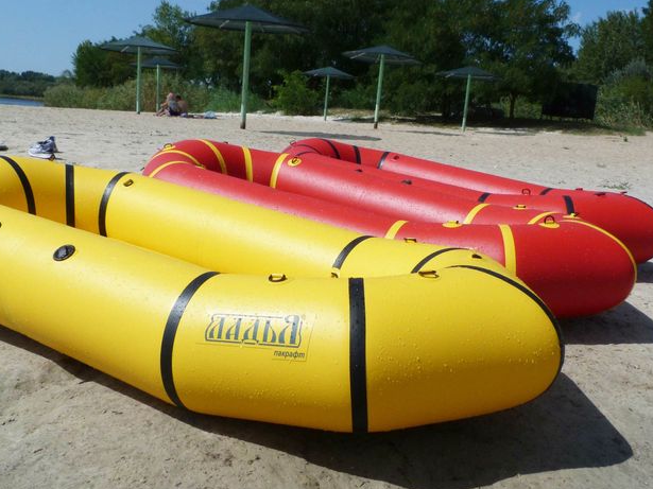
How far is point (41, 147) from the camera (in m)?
6.441
